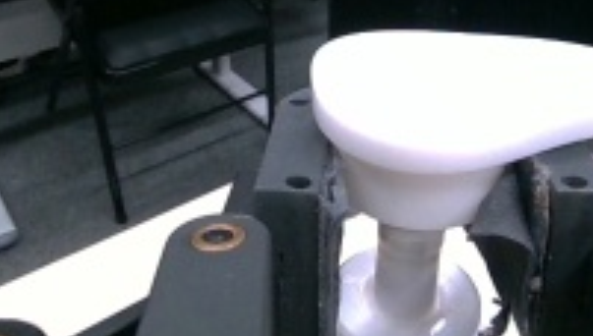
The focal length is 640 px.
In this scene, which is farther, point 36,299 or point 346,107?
point 36,299

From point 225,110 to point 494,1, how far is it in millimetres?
818

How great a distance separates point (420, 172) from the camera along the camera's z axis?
8.3 cm

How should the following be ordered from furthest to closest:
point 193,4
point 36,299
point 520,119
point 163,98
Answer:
point 163,98
point 193,4
point 36,299
point 520,119

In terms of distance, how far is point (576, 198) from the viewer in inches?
3.14

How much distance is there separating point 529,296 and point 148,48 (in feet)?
4.25

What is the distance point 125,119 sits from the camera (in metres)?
1.85

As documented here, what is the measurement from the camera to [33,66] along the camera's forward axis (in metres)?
2.03

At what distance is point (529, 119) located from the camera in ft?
0.27

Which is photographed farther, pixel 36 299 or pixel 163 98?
pixel 163 98

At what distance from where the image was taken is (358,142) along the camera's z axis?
0.280 feet

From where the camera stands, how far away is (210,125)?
1821 mm

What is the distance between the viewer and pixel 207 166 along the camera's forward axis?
1676 millimetres

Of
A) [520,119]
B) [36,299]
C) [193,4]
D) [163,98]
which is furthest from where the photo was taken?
[163,98]

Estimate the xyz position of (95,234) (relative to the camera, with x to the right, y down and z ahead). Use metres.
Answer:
(-0.446, 0.145, 1.499)

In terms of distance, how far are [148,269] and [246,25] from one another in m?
0.96

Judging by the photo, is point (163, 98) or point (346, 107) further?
point (163, 98)

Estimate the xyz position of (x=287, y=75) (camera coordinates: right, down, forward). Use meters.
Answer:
(-0.025, -0.304, 2.064)

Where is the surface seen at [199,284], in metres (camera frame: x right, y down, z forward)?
(-0.010, 0.012, 0.068)

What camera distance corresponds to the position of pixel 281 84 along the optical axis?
6.641ft

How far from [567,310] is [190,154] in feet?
5.44

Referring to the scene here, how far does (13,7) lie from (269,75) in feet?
2.15

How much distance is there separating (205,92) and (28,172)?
0.55 m
